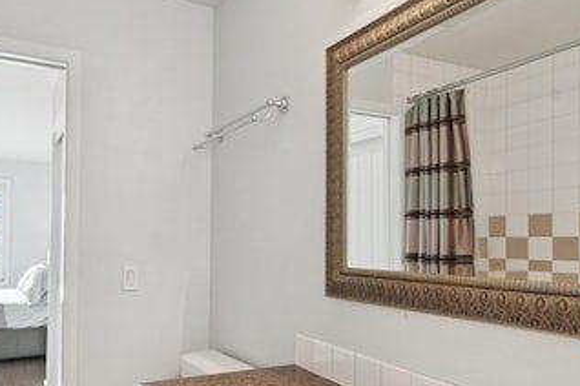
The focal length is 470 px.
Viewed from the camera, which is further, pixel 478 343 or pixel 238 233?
pixel 238 233

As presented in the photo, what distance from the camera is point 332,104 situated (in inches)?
61.9

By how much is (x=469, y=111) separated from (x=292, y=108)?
776 millimetres

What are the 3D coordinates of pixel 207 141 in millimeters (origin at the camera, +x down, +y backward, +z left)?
(-232, -2245, 402)

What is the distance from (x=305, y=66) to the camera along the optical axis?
1.76 metres

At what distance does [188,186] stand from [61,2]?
996 mm

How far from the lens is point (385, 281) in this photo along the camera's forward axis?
51.5 inches

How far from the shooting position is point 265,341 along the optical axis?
1849 millimetres

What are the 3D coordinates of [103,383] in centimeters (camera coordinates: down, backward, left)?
(89, -204, 88)

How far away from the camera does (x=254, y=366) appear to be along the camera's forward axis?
74.8 inches

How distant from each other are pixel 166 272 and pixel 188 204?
36 centimetres

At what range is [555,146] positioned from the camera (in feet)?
3.18

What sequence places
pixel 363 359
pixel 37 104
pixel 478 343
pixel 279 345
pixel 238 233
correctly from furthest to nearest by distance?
1. pixel 37 104
2. pixel 238 233
3. pixel 279 345
4. pixel 363 359
5. pixel 478 343

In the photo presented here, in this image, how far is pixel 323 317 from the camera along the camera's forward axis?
5.05ft

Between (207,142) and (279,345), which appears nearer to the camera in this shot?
(279,345)

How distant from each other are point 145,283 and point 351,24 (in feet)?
4.79

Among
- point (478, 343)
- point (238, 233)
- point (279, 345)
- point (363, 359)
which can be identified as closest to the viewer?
point (478, 343)

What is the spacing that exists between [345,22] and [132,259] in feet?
4.58

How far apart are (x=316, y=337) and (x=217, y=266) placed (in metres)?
0.88

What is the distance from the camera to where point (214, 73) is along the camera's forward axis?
8.22 feet

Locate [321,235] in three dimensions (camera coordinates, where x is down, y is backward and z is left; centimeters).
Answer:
(15, -160, -10)

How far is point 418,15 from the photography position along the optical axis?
1276 millimetres

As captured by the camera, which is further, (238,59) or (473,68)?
(238,59)
